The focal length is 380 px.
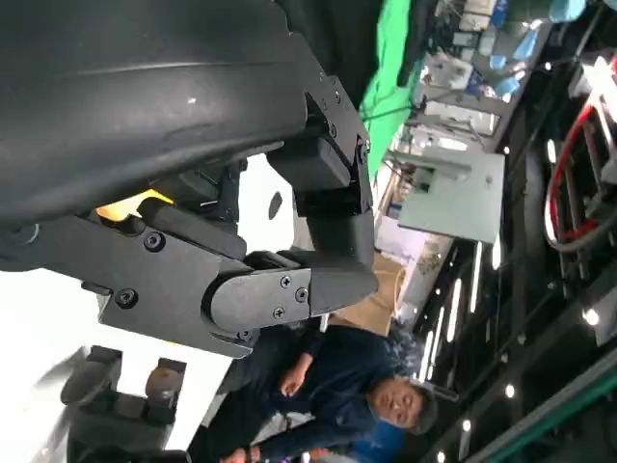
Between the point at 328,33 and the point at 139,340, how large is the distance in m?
0.623

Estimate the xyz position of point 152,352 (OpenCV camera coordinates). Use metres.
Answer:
(-0.190, 0.142, 0.445)

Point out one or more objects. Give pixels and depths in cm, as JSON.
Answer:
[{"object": "person", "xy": [337, 395], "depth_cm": 146.9}]

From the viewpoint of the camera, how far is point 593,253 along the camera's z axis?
3.020 meters

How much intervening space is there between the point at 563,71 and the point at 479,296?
284.5 centimetres

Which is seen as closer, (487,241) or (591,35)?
(487,241)

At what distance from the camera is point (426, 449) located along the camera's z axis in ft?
15.444

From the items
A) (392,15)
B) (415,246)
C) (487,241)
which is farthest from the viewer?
(415,246)

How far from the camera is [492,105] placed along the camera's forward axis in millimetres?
5105

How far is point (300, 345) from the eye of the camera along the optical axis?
1.535 m

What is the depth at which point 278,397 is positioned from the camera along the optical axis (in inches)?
59.10

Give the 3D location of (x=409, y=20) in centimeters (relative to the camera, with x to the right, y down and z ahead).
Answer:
(23.4, -52.2, 92.2)

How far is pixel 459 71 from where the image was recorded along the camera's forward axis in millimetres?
5157

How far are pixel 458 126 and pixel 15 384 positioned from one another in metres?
5.517

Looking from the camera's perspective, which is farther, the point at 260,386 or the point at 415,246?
the point at 415,246

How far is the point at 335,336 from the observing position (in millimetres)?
1556

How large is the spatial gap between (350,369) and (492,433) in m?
3.240

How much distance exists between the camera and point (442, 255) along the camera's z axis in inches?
221.50
